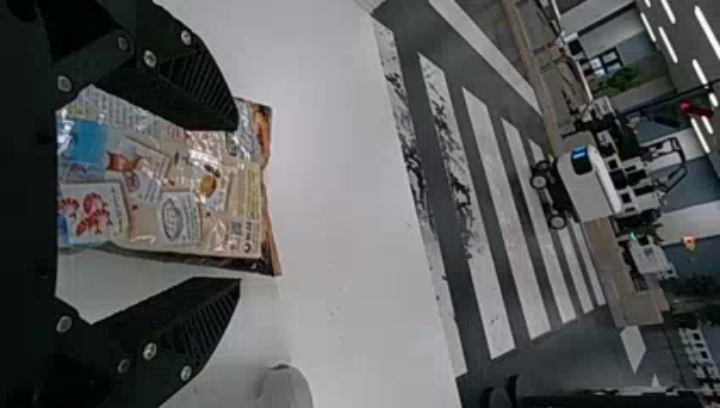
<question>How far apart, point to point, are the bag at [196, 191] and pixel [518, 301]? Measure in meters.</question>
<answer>roughly 2.96 m</answer>
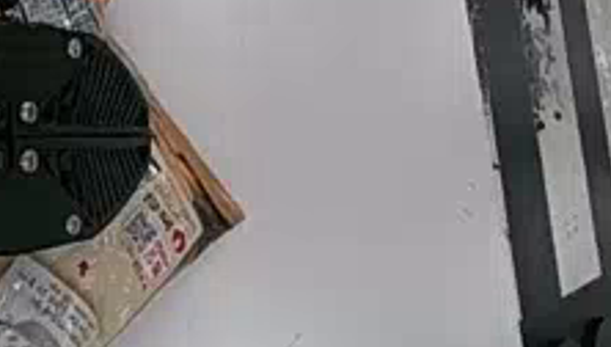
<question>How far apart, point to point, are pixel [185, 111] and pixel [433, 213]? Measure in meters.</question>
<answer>roughly 0.19 m</answer>
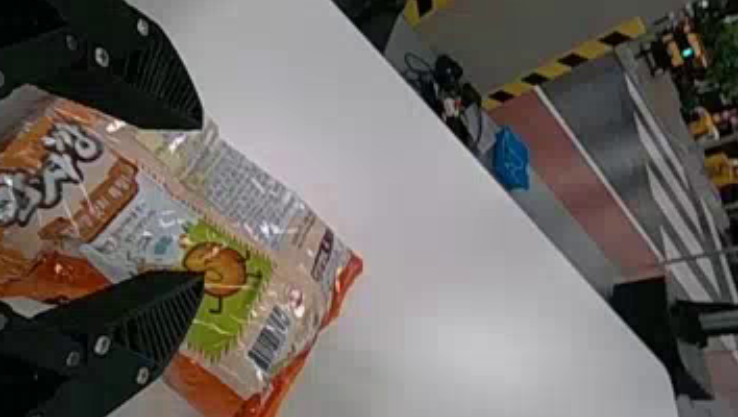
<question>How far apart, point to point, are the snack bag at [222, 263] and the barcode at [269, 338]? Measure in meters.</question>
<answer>roughly 0.05 m</answer>
